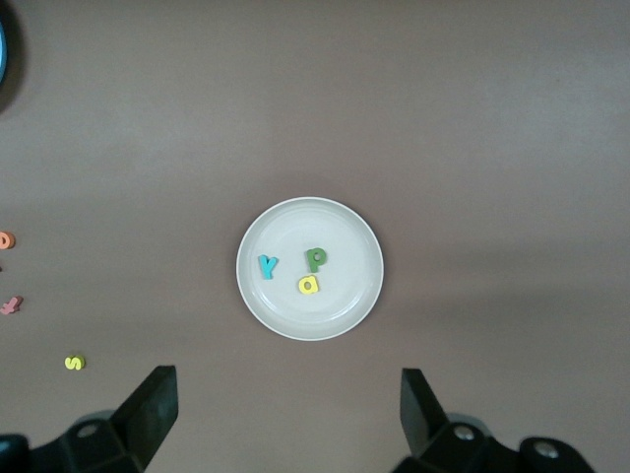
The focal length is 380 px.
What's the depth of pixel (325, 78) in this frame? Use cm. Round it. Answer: 50
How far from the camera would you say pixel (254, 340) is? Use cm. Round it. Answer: 55
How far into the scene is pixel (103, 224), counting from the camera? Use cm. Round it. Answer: 54
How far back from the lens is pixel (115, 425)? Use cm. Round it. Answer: 11
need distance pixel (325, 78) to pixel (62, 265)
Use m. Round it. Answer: 0.46
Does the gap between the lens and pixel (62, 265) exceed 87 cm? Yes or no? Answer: no
